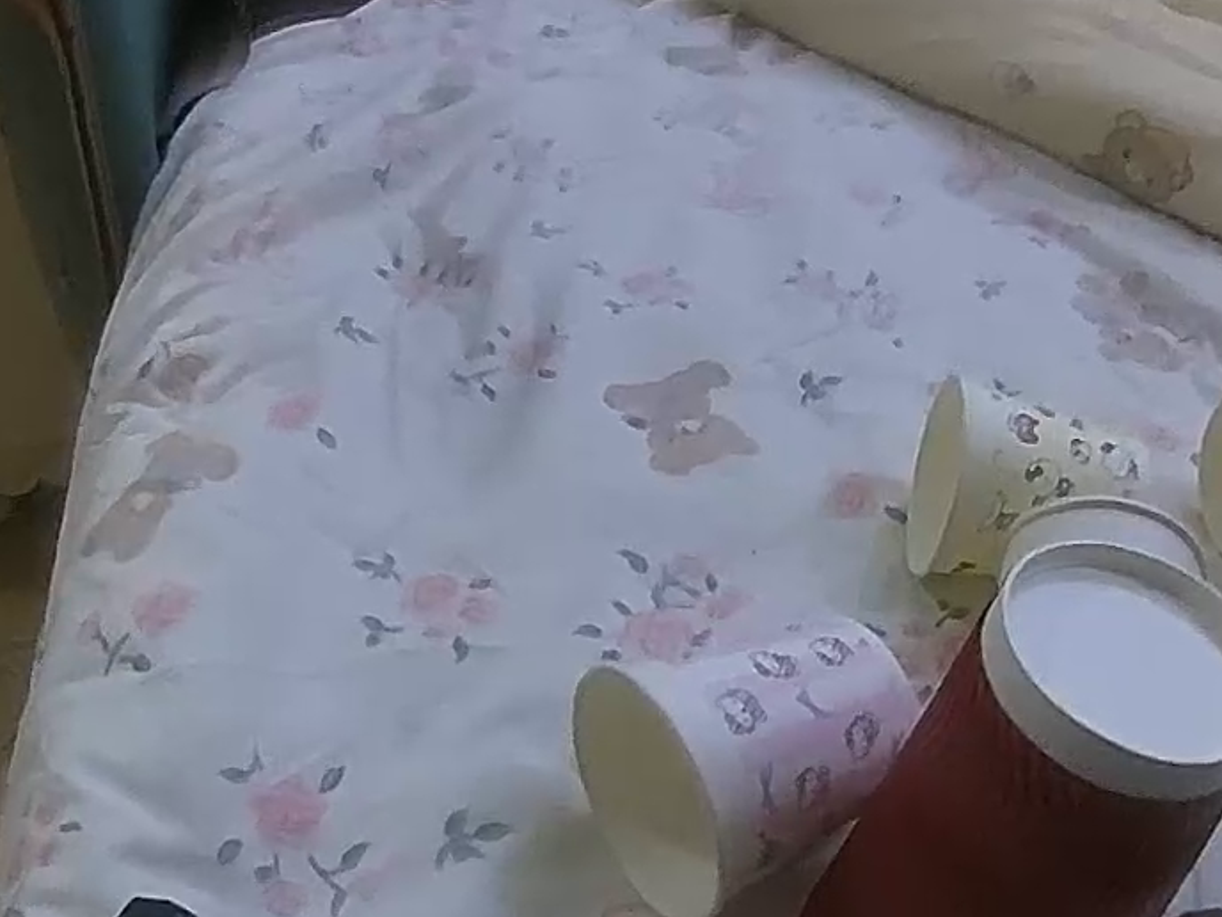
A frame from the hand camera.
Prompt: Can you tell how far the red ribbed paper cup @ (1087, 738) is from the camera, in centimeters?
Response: 17.5 centimeters

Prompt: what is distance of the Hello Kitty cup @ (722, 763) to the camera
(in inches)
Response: 9.6 inches

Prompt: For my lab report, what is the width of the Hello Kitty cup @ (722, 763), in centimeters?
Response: 5.3 centimeters

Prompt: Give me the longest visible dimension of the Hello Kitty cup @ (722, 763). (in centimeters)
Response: 8.7 centimeters

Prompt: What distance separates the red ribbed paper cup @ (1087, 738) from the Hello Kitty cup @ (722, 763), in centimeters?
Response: 9.2 centimeters

